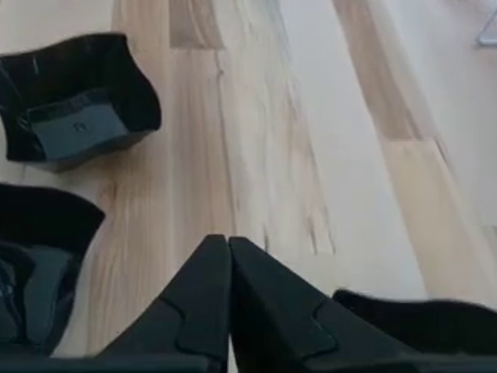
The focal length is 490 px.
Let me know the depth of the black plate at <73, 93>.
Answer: 12.8 inches
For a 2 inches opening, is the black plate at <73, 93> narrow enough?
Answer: no
